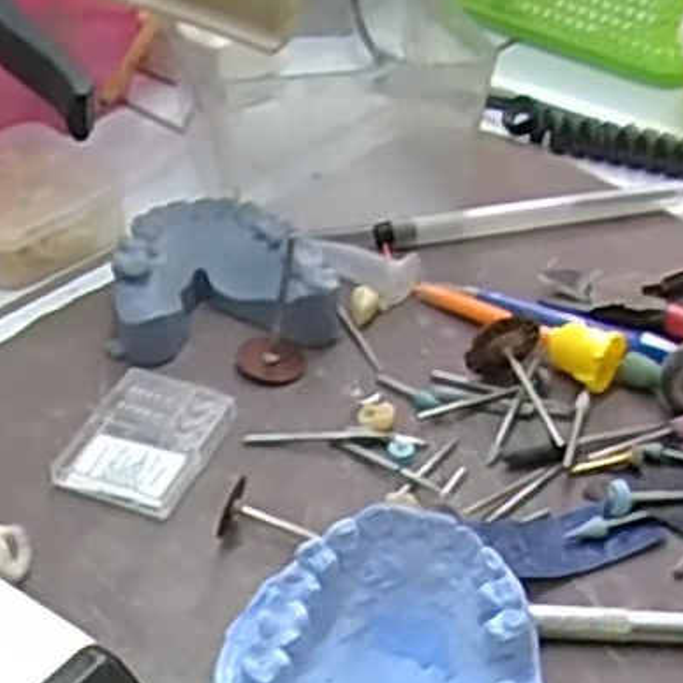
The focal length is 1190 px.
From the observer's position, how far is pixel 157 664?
0.28 meters

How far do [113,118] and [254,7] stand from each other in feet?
0.34

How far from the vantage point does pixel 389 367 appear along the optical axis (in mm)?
366

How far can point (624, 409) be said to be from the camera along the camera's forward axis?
356mm

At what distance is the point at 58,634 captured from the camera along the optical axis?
203mm

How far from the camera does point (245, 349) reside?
365 millimetres

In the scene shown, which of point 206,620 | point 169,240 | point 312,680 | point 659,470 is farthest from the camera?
point 169,240

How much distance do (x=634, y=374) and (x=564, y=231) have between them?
8.9cm

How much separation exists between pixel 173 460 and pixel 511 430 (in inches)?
3.79

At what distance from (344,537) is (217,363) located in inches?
4.45

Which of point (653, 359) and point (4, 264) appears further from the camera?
point (4, 264)

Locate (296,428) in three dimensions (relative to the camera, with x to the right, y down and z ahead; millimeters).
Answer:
(-13, 25, 344)

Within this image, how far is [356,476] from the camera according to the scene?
0.33 meters

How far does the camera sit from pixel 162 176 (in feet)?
1.49

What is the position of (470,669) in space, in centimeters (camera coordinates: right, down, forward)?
(2.8, 7.3, 25.6)

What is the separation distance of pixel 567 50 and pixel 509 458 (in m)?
0.26

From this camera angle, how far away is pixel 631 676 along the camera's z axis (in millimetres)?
276

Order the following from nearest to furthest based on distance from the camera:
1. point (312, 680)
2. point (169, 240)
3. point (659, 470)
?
point (312, 680) < point (659, 470) < point (169, 240)

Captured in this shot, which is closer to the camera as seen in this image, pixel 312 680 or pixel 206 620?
pixel 312 680

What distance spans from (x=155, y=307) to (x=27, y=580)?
97mm

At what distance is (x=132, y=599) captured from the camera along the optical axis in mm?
296

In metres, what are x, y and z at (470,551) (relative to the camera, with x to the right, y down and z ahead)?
(0.029, 0.047, 0.263)
